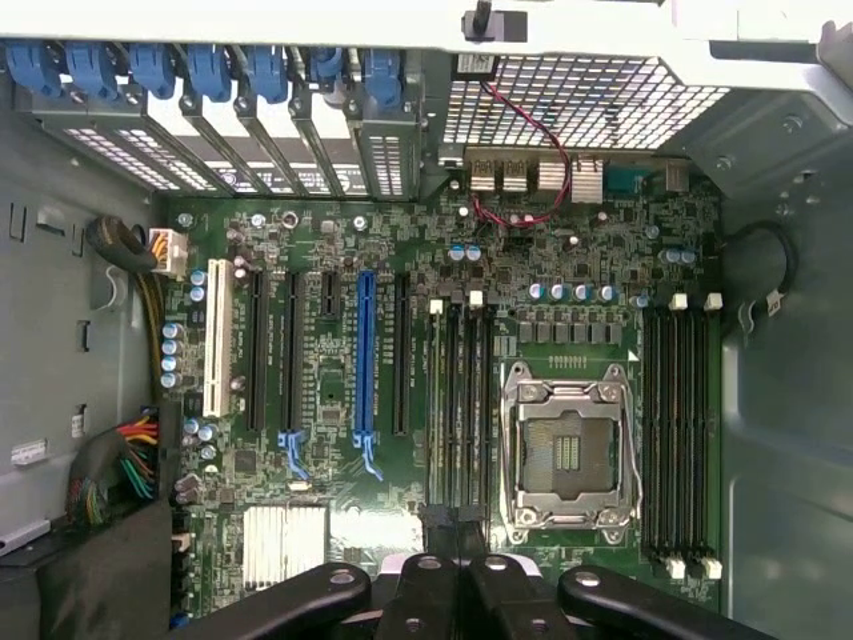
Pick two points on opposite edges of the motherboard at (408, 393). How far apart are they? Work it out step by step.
Real size ≈ 31.4 cm
Edges: (174, 396), (719, 390)
Apparent size = √((719 - 174)² + (396 - 390)²) = 545 px
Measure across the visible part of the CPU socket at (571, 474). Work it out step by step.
Real size ≈ 8.3 cm
Edges: (571, 380), (571, 528)
Apparent size = 528 - 380 = 148 px
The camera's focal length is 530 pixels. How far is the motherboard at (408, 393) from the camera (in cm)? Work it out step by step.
Depth = focal length × real size / apparent size = 530 × 31.4 / 545 = 30.5 cm
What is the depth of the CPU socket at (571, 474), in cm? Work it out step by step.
Depth = focal length × real size / apparent size = 530 × 8.3 / 148 = 29.7 cm
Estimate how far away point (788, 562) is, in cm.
25.2
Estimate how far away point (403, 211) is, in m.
0.305
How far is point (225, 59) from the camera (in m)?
0.184
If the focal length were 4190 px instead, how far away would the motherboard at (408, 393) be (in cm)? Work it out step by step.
Depth = focal length × real size / apparent size = 4190 × 31.4 / 545 = 241.4 cm
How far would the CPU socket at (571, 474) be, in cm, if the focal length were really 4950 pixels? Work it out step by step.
Depth = focal length × real size / apparent size = 4950 × 8.3 / 148 = 277.6 cm
